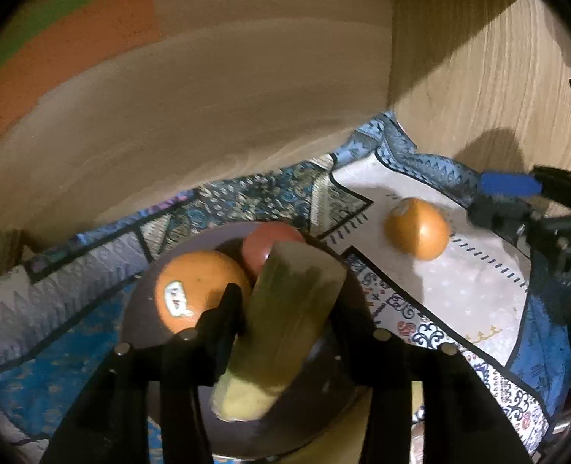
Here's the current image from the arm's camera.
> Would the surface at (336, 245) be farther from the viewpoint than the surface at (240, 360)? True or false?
True.
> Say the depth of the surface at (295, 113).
24.9 centimeters.
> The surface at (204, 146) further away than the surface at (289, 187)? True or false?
False.
